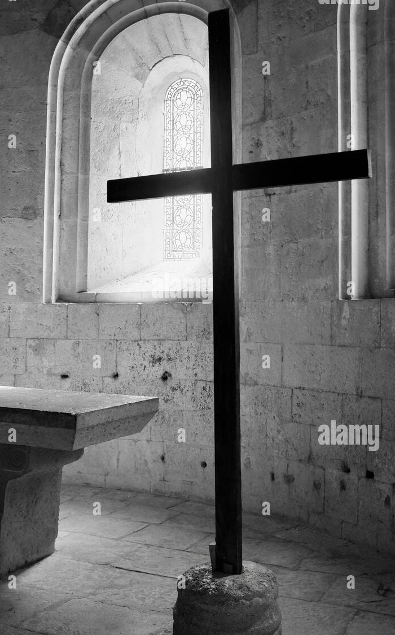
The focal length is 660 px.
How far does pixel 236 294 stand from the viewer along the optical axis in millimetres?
2680

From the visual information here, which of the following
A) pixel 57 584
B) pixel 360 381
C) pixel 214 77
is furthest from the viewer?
pixel 360 381

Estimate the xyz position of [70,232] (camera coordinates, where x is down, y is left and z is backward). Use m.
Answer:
(-0.73, 1.08, -5.62)

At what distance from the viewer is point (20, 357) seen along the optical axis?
219 inches

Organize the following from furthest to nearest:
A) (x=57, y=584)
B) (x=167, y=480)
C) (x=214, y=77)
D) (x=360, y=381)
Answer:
(x=167, y=480)
(x=360, y=381)
(x=57, y=584)
(x=214, y=77)

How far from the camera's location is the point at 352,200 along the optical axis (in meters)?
4.20

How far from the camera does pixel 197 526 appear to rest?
4381 mm

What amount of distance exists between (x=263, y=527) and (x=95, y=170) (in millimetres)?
3253

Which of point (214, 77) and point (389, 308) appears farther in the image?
point (389, 308)

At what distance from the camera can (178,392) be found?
203 inches

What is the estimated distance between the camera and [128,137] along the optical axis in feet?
19.2

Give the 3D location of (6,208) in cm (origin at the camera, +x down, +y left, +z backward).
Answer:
(-93, 163, -559)

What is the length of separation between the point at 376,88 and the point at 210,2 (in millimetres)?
1718

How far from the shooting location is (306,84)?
447 centimetres

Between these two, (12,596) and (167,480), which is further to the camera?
(167,480)

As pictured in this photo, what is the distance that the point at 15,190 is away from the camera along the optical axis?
558 centimetres

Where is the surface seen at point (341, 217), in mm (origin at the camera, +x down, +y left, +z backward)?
(-640, -917, -4239)

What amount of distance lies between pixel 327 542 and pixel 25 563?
5.86ft

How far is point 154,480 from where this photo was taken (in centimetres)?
522

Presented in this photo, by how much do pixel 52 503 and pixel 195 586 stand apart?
138cm

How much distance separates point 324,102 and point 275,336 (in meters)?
1.59

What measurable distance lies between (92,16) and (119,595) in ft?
15.0

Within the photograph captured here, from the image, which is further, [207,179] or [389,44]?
[389,44]
